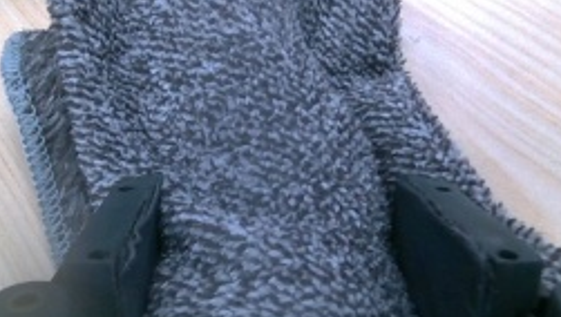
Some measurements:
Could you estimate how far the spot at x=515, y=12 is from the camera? 16.4 centimetres
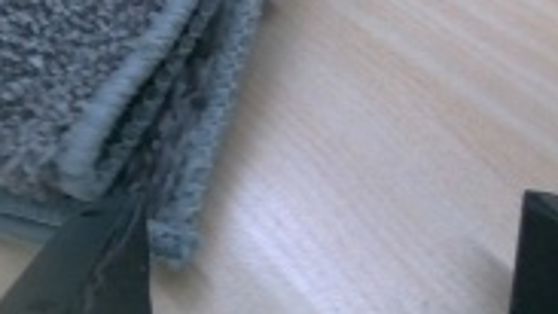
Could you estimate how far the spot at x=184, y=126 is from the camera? 12.4 centimetres
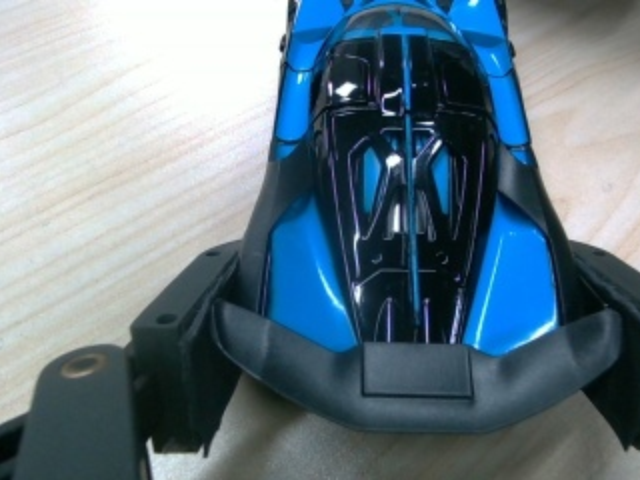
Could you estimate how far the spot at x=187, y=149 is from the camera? 13.9 centimetres
